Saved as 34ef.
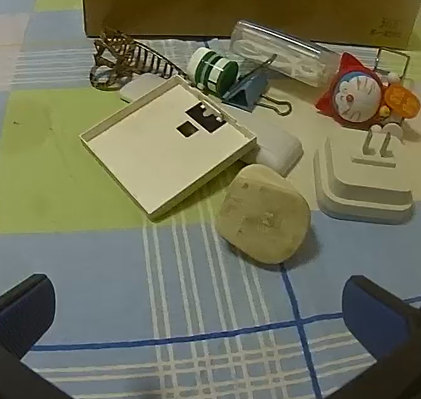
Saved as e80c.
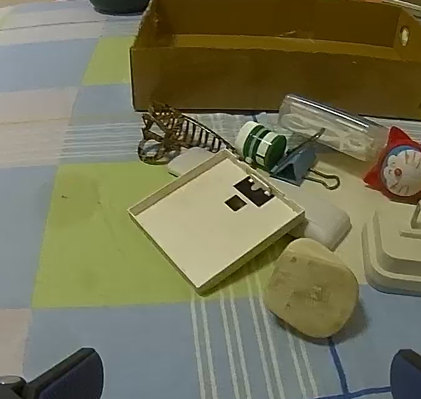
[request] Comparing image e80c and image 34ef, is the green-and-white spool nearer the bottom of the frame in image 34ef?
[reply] no
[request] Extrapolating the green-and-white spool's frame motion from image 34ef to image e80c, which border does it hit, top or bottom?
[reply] bottom
